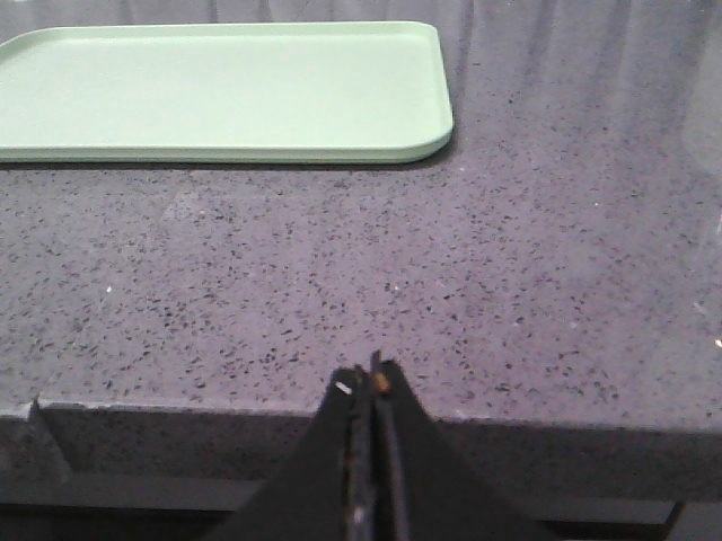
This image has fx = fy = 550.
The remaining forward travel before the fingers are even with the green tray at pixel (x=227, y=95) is 31.0 cm.
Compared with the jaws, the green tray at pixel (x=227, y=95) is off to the left.
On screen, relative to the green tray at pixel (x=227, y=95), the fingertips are lower.
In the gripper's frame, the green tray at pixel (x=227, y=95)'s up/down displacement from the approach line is 4.0 cm up.
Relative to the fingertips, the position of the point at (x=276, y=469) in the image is lower.
